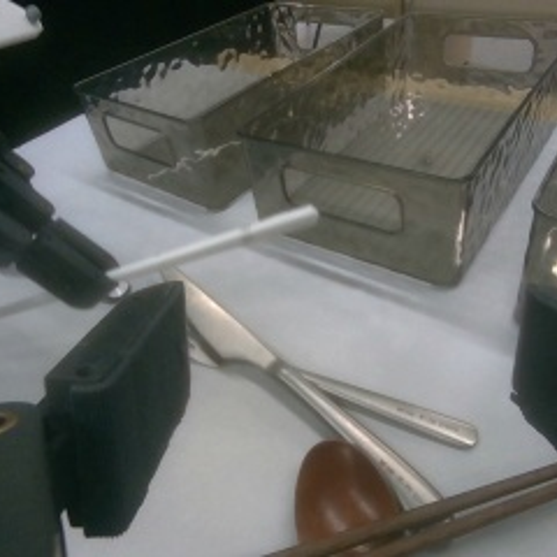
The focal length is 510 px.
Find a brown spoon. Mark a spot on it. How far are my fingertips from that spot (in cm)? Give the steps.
Where the fingertips would meet: pixel (345, 308), depth ≈ 11.2 cm
Brown spoon: pixel (344, 495), depth ≈ 20.1 cm
Forward = object depth − fingertip depth = 20.1 − 11.2 = 8.9 cm
Right of the fingertips ≈ 0.7 cm
Down from the fingertips ≈ 8.0 cm
Distance = √(forward² + right² + down²) = √(8.9² + 0.7² + 8.0²) = 12.0 cm
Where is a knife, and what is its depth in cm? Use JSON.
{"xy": [228, 342], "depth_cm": 27.6}
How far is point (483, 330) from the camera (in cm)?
27.7
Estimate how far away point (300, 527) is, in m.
0.20
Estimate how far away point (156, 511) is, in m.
0.22
